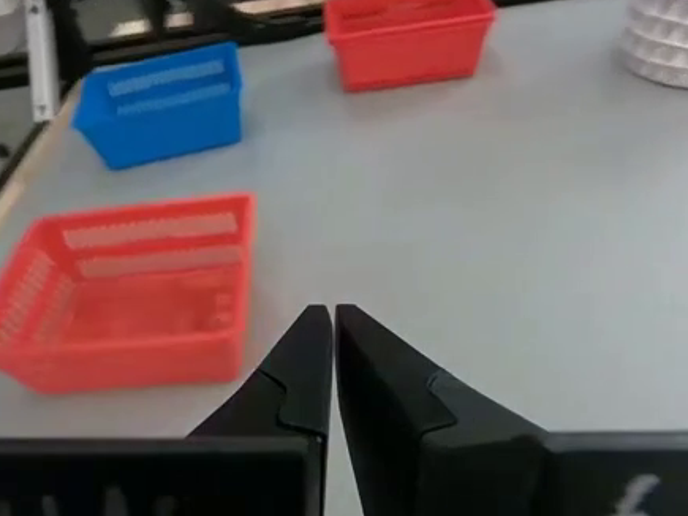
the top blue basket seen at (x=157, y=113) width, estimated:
14 cm
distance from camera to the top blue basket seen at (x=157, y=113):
43 cm
